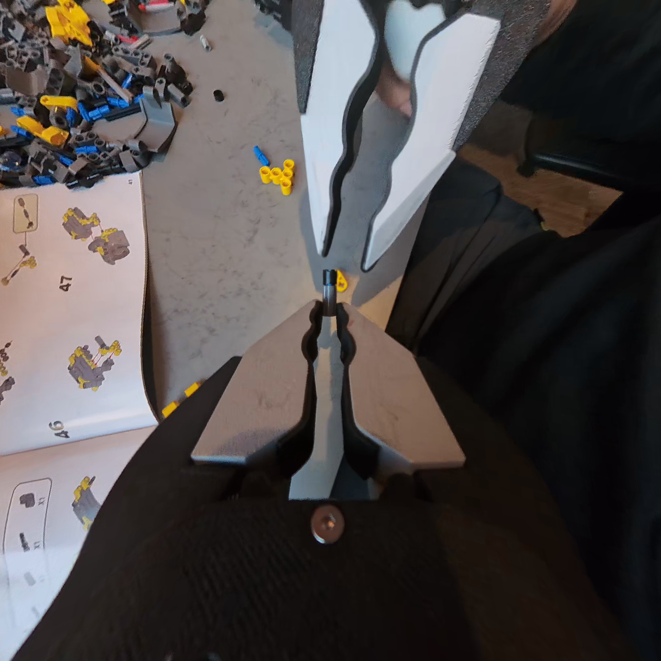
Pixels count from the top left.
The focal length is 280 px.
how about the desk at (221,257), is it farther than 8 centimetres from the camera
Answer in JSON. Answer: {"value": true}
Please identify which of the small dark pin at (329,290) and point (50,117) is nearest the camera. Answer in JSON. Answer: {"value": "small dark pin at (329,290)"}
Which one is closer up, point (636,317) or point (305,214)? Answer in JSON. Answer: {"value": "point (636,317)"}
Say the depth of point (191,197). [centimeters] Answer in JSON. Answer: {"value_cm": 20.2}
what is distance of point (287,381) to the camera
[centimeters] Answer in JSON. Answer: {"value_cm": 8.5}
